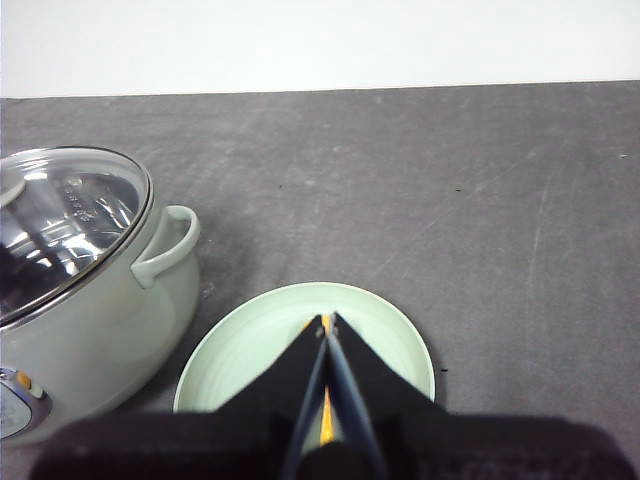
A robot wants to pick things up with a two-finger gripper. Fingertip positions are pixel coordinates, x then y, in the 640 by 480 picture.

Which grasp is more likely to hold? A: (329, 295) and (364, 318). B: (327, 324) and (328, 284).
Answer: B

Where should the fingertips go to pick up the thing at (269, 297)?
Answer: [[328, 331], [331, 281]]

